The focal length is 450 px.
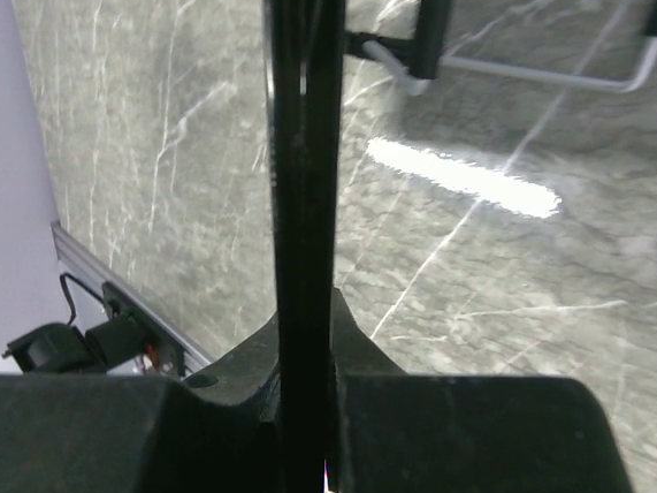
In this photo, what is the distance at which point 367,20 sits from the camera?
255mm

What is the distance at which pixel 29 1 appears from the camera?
1.831 feet

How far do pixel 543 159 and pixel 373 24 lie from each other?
121mm

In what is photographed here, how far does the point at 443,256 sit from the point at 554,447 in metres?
0.248

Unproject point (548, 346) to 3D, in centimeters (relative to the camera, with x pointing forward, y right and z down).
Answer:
(24.5, 12.0, 5.4)

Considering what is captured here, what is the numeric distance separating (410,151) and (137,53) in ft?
1.022

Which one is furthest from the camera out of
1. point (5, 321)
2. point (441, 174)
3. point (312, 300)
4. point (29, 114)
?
point (5, 321)

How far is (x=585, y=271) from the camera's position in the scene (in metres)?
0.220

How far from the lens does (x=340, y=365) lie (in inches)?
3.24

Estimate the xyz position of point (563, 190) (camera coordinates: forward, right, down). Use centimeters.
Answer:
(21.5, 11.3, -2.7)

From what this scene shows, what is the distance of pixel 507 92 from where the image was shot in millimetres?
217

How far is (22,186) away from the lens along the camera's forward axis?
71.8cm

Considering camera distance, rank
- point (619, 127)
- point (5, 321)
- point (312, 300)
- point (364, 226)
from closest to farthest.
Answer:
point (312, 300) → point (619, 127) → point (364, 226) → point (5, 321)

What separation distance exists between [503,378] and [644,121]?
20.2 centimetres

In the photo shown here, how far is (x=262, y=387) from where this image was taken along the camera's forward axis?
0.071m

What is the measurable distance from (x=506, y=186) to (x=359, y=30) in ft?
0.405

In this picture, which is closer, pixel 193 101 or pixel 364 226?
pixel 364 226

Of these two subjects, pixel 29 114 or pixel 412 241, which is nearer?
pixel 412 241

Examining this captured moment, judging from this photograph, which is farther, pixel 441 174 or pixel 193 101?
pixel 193 101

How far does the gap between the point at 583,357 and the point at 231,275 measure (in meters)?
0.308

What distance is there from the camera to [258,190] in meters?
0.372

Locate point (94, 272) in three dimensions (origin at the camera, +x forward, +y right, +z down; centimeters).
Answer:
(70.5, -36.4, 4.0)

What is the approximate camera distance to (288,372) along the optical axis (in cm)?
7.8
